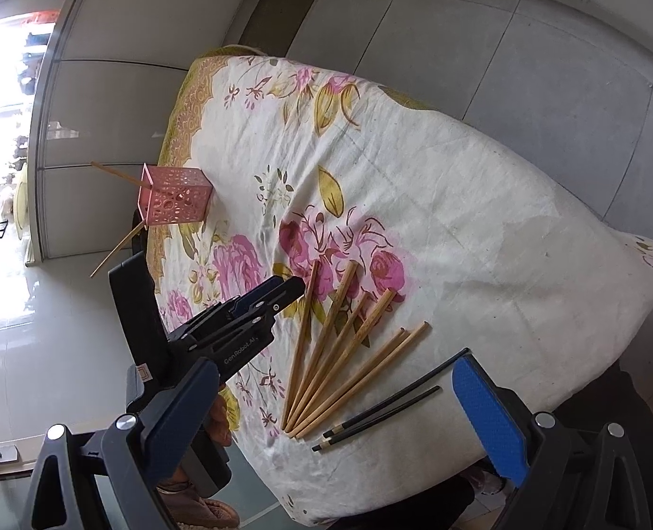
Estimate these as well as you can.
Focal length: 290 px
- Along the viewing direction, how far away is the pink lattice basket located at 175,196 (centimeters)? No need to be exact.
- 39 centimeters
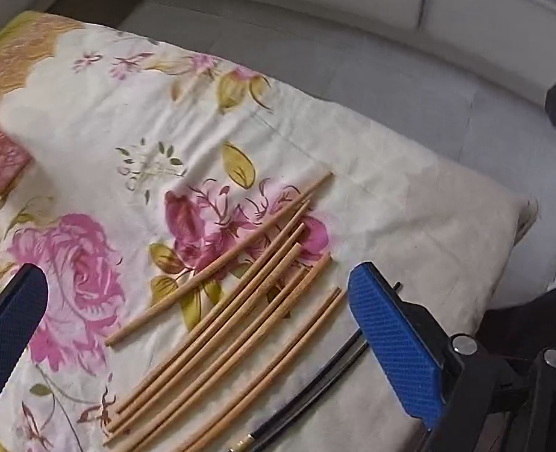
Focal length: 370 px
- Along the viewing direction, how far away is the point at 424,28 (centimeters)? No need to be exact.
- 61 centimeters
